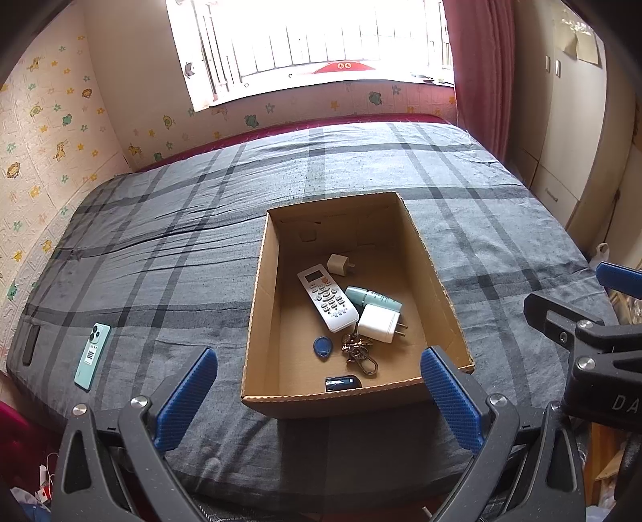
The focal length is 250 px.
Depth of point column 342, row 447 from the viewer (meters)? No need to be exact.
~0.24 meters
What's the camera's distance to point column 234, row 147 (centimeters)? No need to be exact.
~91 centimeters
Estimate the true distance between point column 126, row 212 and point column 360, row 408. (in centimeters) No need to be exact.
~106 centimeters
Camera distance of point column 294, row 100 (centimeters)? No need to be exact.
~109 centimeters
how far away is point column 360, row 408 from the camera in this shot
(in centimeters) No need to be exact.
~24 centimeters
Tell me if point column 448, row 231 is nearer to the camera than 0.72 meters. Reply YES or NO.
YES
